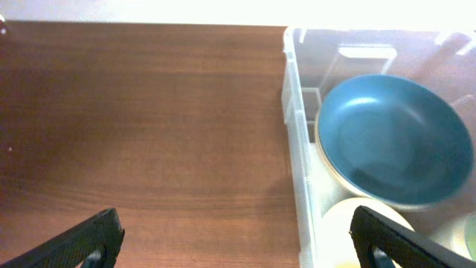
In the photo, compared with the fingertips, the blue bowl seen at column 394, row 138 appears higher.
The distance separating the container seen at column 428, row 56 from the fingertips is 448 mm.
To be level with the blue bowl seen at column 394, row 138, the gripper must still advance 271 mm.
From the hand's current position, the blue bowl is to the right.
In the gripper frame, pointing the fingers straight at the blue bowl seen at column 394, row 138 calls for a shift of 249 mm to the right and 101 mm down.
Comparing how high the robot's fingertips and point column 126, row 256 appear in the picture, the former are higher.
